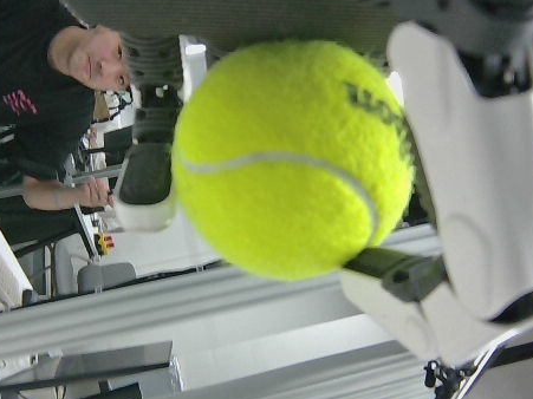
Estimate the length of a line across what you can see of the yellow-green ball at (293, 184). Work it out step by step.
Physical size ~ 5.0 cm
Opposite edges: (293, 41), (293, 279)
Size in the image = 279 - 41 = 238 px
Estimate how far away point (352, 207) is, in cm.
10.8
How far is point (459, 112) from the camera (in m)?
0.074
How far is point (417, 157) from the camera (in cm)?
8.5
